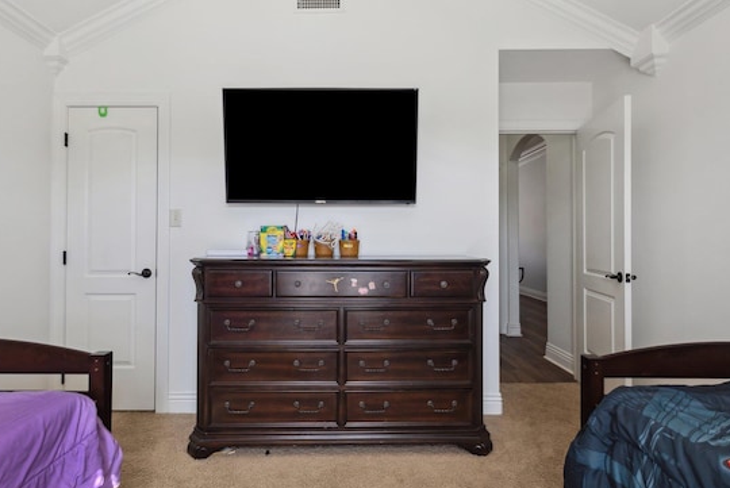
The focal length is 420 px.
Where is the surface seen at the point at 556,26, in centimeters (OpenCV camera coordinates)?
(131, -150, 295)

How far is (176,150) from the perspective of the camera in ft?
9.22

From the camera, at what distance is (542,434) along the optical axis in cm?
257

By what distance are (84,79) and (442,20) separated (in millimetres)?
2494

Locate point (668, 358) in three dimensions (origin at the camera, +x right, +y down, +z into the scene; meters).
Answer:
(1.08, 0.41, 1.55)

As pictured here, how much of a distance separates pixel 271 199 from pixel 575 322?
2.65m

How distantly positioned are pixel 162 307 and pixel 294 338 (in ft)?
3.75

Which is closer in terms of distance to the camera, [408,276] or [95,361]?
[95,361]

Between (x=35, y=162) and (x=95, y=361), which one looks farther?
(x=35, y=162)

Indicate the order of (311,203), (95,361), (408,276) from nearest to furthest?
(95,361) → (408,276) → (311,203)

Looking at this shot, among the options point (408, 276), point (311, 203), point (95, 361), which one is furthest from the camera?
point (311, 203)

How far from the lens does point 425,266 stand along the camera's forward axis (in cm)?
229

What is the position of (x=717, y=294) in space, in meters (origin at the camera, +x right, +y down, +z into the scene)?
(1.85, 0.26, 2.29)

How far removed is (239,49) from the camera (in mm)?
2828

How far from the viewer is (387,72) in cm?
288

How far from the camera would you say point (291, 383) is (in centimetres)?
224

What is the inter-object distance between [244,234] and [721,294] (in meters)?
2.76

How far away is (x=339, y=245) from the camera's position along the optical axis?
266cm

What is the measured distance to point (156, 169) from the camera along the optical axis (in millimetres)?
2822

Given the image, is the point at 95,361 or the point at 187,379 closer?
the point at 95,361

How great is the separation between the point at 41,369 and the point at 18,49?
7.17 feet

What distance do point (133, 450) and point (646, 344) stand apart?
128 inches

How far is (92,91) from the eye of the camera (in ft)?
9.14
